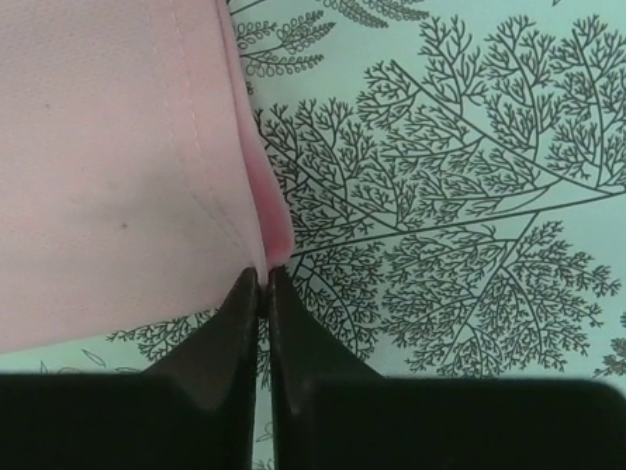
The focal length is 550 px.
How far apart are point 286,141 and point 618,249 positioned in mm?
92

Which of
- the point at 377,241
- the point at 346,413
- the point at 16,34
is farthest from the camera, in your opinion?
the point at 377,241

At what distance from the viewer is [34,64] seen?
124 mm

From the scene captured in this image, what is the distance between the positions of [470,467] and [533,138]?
121 millimetres

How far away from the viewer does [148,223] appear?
143 millimetres

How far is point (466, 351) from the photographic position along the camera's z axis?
165mm

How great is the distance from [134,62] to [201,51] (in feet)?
0.053

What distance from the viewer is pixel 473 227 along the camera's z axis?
148 mm

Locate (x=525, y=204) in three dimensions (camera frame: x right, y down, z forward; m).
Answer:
(0.054, -0.008, 0.145)

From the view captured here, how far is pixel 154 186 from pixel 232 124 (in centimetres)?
2.6

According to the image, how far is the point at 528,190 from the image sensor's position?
0.144 m

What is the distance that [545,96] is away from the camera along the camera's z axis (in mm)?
134

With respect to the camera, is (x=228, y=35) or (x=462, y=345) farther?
(x=462, y=345)

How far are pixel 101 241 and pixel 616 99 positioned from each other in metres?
0.133

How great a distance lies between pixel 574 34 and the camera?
0.128 metres

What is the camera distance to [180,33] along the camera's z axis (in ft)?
0.405

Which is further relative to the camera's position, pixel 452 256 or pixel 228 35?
pixel 452 256

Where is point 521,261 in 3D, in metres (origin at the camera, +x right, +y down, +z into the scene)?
(0.055, 0.007, 0.152)

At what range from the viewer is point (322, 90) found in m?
0.132

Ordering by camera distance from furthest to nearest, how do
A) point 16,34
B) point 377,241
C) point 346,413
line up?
point 377,241 > point 16,34 > point 346,413

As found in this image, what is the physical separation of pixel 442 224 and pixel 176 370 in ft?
0.291

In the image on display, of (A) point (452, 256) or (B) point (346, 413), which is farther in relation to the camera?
(A) point (452, 256)

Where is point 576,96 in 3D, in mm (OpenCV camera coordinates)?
(62, -33, 134)
